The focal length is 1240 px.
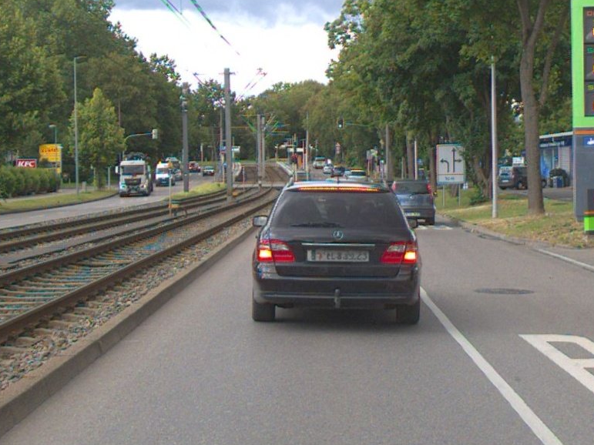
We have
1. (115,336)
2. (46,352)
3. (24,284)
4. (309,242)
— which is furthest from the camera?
(24,284)

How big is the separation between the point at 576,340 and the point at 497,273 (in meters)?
8.61

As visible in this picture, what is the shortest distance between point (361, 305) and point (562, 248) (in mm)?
15883

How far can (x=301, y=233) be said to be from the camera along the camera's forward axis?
39.7 ft

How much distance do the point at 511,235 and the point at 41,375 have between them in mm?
23503

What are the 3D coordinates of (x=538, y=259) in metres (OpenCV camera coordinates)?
(4.67, 0.68, 23.91)

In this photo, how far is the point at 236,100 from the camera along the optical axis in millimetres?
72573

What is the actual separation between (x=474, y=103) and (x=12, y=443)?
48.5m

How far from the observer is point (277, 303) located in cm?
1241

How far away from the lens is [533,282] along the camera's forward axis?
18.7m

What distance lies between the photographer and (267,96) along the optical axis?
237ft

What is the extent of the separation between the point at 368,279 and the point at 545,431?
469 centimetres

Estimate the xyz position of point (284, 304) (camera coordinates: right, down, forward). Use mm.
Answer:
(-117, 790, 12599)

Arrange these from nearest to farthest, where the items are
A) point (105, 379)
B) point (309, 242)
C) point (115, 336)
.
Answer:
1. point (105, 379)
2. point (115, 336)
3. point (309, 242)

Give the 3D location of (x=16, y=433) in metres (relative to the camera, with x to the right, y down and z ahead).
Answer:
(-1.63, 1.17, 7.36)

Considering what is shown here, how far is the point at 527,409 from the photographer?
8.24m

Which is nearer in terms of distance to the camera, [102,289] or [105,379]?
[105,379]

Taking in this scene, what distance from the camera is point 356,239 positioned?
39.8ft

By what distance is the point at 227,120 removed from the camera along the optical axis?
72.7 metres

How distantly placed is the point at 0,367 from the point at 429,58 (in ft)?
137

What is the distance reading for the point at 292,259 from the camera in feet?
39.9

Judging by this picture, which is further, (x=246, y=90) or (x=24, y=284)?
(x=246, y=90)

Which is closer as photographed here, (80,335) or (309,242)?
(80,335)
